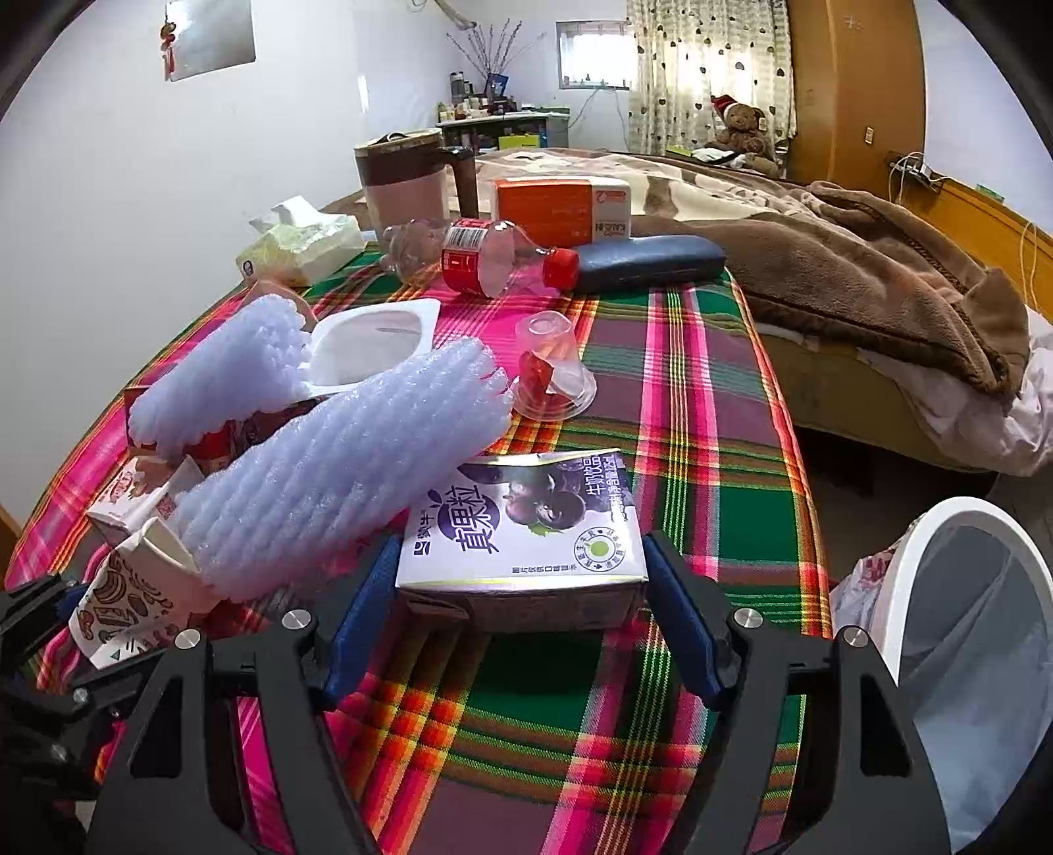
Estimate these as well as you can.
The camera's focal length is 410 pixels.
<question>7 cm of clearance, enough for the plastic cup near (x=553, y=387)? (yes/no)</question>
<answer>yes</answer>
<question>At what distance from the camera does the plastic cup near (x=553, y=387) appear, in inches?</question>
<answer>7.3 in.</answer>
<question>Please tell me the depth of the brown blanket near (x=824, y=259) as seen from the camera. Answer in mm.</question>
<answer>Roughly 427 mm from the viewpoint.</answer>
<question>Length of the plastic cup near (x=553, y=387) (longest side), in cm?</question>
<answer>Looks like 5.2 cm.</answer>
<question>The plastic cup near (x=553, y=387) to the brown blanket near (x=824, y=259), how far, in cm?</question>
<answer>It's about 55.4 cm.</answer>
